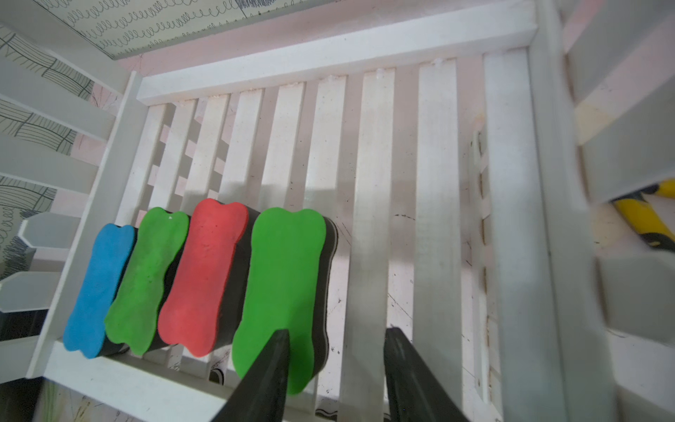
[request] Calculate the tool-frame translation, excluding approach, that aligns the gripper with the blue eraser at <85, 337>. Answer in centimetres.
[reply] 14.3 cm left, 3.5 cm down
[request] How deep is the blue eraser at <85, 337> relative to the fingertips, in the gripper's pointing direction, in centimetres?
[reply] approx. 2.6 cm
